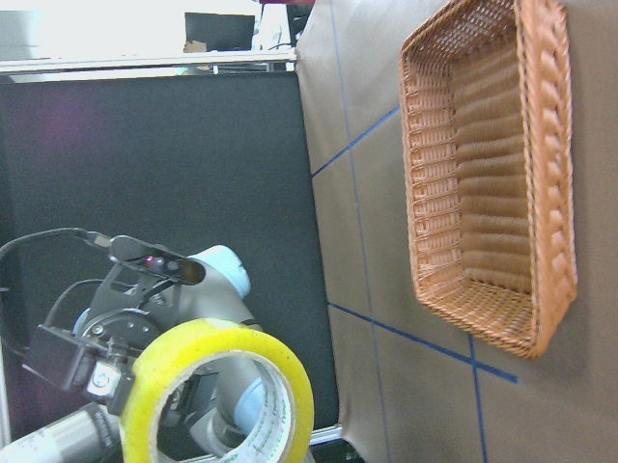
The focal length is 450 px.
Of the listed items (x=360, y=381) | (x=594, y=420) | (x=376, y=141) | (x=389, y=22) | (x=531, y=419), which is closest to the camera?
(x=594, y=420)

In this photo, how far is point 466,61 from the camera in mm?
542

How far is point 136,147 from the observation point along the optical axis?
1.346 m

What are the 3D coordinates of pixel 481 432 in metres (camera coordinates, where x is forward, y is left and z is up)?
(0.630, -0.242, -0.287)

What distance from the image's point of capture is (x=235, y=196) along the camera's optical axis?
1400 millimetres

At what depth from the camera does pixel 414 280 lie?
62.1cm

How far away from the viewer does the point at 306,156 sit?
144.3 centimetres

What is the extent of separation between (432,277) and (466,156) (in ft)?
0.551

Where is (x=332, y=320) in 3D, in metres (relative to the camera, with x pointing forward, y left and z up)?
(1.390, -0.070, -0.283)

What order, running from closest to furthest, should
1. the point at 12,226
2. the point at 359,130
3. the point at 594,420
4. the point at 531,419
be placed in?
the point at 594,420 < the point at 531,419 < the point at 359,130 < the point at 12,226

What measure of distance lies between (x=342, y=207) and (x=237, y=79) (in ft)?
1.922

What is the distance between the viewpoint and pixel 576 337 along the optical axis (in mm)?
437

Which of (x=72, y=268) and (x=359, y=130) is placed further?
(x=72, y=268)

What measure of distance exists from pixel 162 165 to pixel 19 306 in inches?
22.27

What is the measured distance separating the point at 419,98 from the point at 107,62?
3.528 ft

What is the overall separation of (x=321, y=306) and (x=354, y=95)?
72.4cm

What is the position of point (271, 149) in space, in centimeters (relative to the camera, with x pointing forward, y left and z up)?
(142.3, 12.3, 25.6)

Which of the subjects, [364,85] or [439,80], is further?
[364,85]

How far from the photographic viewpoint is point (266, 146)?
1.420 metres

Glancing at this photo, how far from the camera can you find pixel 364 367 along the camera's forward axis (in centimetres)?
112.8

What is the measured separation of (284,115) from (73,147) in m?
0.636

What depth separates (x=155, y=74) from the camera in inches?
53.69

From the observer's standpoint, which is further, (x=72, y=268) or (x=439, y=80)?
(x=72, y=268)
